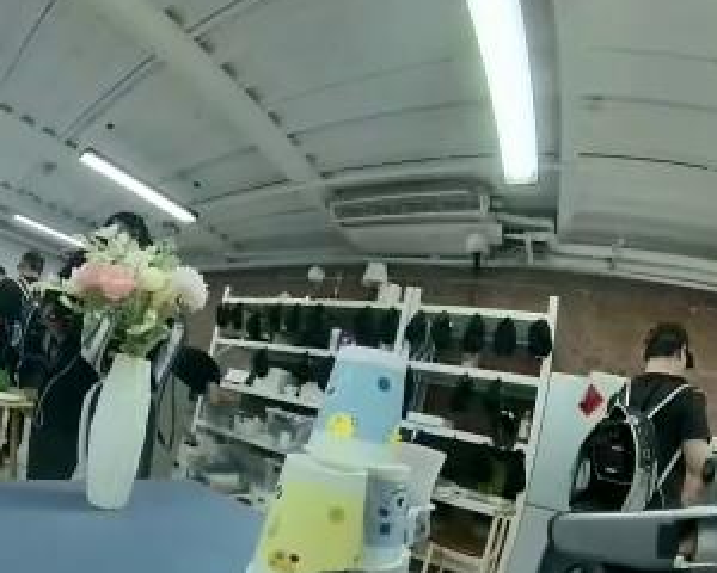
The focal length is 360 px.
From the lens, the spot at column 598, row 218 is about 2.801m away.
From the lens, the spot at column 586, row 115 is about 2.007m away.
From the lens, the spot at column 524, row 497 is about 1.833m away.
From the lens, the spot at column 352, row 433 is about 0.229m away.
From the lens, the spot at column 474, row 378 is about 2.293m away.
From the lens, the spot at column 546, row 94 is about 1.988m away.
